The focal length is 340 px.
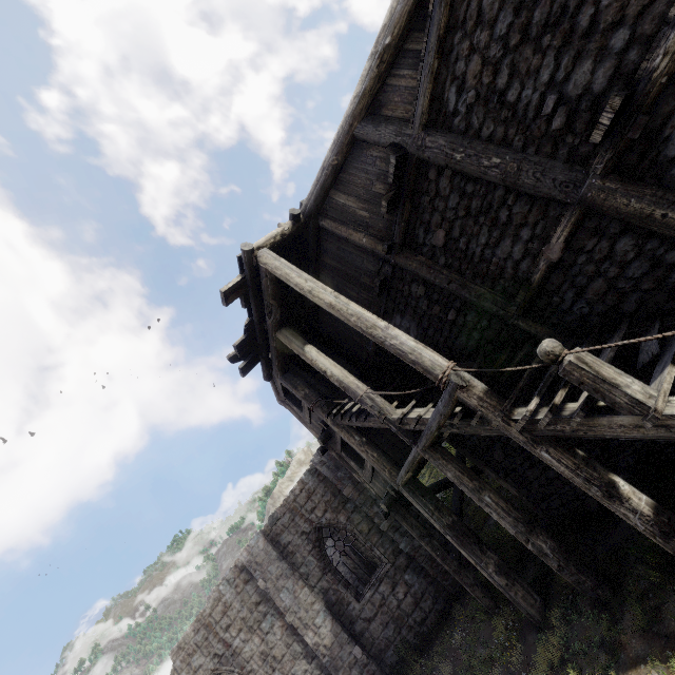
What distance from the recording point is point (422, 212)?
22.4 ft

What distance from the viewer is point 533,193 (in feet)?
16.9

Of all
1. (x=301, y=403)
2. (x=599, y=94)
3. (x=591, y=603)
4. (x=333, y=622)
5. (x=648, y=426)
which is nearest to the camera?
(x=648, y=426)

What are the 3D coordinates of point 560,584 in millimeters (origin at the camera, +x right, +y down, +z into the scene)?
(4521, 5012, 6840)

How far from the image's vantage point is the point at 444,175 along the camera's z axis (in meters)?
6.04

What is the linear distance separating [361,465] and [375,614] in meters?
7.02

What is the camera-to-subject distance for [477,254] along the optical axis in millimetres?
6449

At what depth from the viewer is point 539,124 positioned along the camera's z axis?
4.71 m

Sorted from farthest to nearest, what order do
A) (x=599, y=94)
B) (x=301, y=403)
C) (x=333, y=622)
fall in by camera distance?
(x=333, y=622) → (x=301, y=403) → (x=599, y=94)

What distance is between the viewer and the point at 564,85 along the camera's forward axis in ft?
14.2

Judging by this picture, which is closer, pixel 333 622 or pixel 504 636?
pixel 504 636

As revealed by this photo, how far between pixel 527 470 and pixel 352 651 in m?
10.1

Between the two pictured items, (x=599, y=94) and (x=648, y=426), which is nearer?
(x=648, y=426)

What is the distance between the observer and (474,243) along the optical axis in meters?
6.37

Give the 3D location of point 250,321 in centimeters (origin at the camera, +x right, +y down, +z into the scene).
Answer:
(-243, -46, 941)

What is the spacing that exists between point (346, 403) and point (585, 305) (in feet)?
20.6

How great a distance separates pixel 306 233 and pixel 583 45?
679cm

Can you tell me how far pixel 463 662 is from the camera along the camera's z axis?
31.2ft

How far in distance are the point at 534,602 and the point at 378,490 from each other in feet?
15.0

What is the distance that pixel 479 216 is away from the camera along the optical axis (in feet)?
19.8

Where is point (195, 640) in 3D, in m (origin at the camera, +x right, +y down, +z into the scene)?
(-5.95, 12.72, 14.16)

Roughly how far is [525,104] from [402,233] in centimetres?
302

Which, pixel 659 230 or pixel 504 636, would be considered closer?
pixel 659 230
